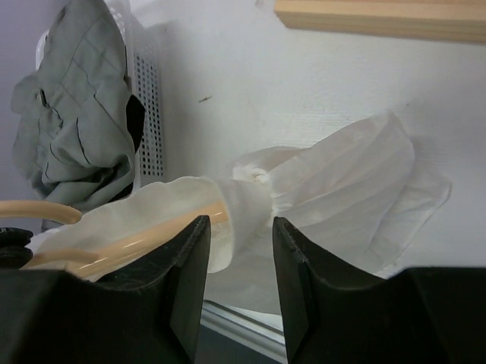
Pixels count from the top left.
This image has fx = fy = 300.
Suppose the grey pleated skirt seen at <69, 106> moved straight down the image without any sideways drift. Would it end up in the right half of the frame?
no

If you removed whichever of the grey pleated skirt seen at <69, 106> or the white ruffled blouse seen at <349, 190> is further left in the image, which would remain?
the white ruffled blouse

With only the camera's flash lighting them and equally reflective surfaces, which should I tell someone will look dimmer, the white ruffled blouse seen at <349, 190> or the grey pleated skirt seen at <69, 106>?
the grey pleated skirt

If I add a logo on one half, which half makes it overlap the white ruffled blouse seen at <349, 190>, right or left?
right

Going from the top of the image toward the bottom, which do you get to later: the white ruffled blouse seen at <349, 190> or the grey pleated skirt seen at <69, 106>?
the white ruffled blouse

